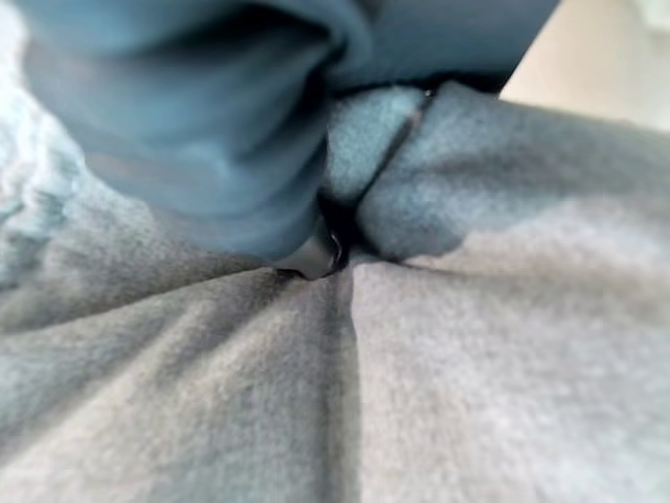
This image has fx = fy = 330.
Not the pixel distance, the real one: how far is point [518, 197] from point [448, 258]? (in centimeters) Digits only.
1.8
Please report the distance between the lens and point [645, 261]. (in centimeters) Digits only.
5.2
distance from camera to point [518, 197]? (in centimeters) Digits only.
6.6
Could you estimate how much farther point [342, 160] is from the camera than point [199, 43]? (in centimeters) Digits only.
3.3
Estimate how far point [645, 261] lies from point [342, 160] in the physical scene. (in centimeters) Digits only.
5.7
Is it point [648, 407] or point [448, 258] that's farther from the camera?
point [448, 258]
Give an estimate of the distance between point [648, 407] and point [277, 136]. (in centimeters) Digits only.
6.7
